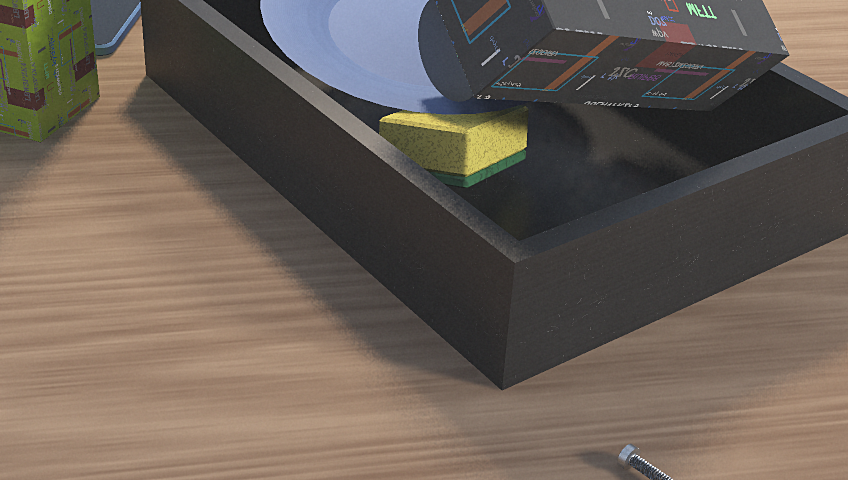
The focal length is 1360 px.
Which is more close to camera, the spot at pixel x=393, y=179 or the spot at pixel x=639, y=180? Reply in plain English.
The spot at pixel x=393, y=179 is nearer the lens.
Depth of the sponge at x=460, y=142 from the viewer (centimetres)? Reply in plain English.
73.3 cm, roughly.
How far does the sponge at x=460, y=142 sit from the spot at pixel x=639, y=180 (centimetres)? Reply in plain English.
Just about 13.6 cm.
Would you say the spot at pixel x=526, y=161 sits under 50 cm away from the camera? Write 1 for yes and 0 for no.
0
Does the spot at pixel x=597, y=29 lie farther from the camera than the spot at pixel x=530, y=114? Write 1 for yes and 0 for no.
0
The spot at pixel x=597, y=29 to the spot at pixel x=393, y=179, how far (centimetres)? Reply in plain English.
About 12.4 cm, straight-line.
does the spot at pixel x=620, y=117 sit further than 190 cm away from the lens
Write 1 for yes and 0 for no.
0
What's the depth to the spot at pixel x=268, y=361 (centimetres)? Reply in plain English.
It's 66.2 cm away.
